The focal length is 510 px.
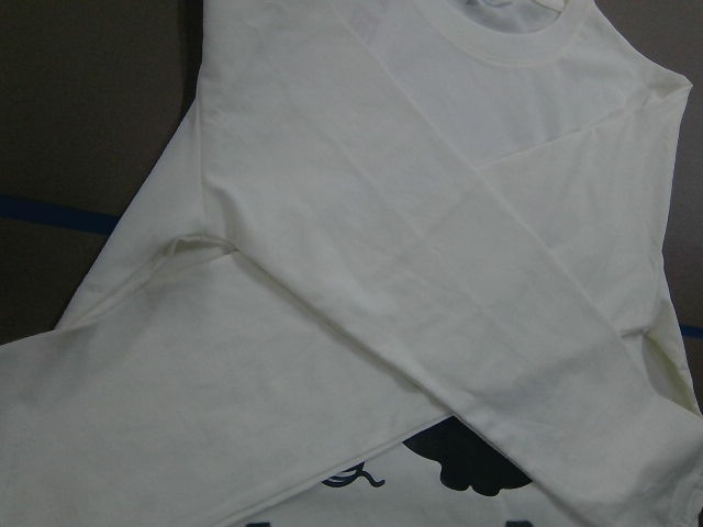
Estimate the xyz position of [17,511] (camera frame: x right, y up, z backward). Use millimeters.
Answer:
(-142, -104, -215)

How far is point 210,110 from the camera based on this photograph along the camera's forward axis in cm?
27.5

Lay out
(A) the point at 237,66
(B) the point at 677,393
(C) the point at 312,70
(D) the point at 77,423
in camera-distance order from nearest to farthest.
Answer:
(D) the point at 77,423 → (A) the point at 237,66 → (C) the point at 312,70 → (B) the point at 677,393

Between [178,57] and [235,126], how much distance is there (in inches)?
1.79

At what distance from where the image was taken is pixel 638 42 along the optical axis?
0.46 m

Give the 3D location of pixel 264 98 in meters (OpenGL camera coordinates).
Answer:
(-0.050, 0.095, -0.289)

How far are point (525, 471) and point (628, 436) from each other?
10.7 centimetres

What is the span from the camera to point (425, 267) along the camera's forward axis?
320 mm

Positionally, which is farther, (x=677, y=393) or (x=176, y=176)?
(x=677, y=393)

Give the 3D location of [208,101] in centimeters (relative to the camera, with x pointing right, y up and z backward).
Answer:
(-7.7, 8.9, -27.5)

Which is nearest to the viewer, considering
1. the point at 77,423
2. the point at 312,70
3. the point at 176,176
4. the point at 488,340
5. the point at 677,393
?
the point at 77,423

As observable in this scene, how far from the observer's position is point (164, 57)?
26.7 centimetres

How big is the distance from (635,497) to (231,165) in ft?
1.22

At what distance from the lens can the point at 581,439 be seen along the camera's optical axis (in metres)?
0.36

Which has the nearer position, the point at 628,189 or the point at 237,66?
the point at 237,66

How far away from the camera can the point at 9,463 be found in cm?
21.6

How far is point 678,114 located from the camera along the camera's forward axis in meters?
0.47

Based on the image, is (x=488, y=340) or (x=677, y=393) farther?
(x=677, y=393)

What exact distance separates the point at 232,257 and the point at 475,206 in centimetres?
16.8

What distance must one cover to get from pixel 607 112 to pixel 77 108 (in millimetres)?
392

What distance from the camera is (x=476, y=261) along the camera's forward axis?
1.108 ft

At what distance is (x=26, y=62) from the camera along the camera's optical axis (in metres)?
0.24

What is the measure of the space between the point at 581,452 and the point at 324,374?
207 millimetres
